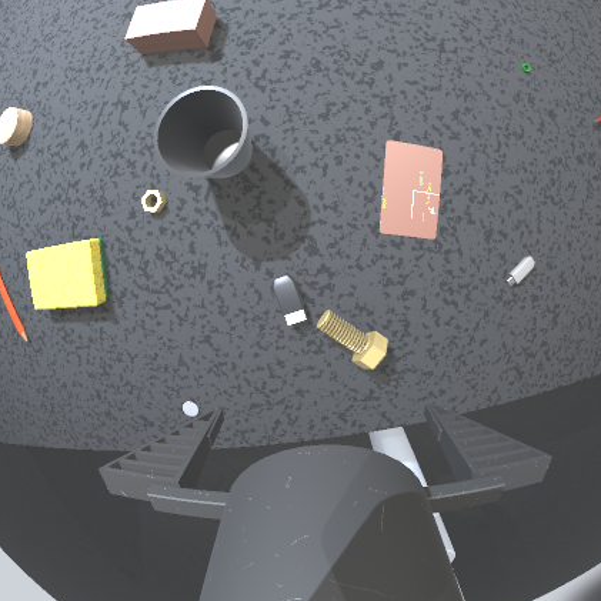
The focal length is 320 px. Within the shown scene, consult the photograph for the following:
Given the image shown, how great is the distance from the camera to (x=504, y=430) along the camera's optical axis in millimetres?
1221

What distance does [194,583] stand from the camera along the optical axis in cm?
161.4

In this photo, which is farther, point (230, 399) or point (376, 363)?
point (230, 399)

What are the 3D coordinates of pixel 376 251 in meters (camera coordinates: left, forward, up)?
(-0.067, 0.279, 0.044)

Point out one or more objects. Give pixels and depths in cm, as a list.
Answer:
- cup (203, 134): 24.2 cm
- plug (289, 299): 27.5 cm
- sponge (69, 276): 26.3 cm
- card (410, 190): 26.4 cm
- coin (190, 408): 32.1 cm
- nut (159, 200): 26.1 cm

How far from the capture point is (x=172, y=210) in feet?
0.90

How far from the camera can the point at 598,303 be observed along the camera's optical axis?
0.28 m

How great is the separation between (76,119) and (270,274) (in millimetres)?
278

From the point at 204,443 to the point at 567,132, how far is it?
0.43m

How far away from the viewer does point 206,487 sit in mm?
1322

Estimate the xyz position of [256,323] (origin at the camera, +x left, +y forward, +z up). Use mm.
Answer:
(41, 298, -21)

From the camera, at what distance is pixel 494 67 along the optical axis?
0.743 feet

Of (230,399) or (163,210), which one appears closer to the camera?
(163,210)

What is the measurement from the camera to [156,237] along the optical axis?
11.01 inches

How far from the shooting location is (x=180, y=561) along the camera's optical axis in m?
1.53

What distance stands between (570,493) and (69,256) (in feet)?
9.04

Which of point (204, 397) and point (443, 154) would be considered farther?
point (204, 397)

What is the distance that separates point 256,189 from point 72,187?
20.3 centimetres
